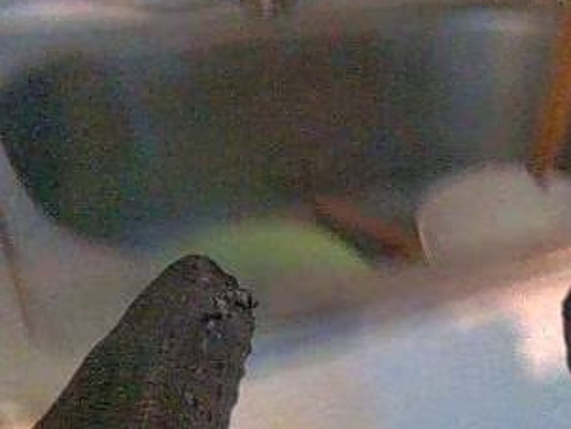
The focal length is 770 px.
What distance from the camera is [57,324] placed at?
21.9 centimetres

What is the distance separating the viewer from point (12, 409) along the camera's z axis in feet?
0.610

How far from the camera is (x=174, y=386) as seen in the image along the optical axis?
7.6cm

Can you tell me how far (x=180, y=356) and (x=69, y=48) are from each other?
46.2 cm

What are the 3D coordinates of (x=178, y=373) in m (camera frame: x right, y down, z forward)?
(-0.011, 0.016, 0.078)

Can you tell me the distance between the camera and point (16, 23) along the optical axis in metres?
0.526

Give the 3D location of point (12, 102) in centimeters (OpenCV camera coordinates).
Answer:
(-15.5, -6.3, 45.1)

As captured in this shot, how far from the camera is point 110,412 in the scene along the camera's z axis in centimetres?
7.1

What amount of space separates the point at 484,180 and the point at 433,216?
64 millimetres

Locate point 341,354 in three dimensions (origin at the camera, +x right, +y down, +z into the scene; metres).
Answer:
(0.015, 0.038, 0.206)

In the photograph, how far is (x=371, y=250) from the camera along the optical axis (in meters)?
0.589

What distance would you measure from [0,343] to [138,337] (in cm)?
14.2

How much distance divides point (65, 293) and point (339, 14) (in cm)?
41.7

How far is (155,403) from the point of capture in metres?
0.071

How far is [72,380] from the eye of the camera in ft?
0.255

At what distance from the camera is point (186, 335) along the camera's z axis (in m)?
0.083
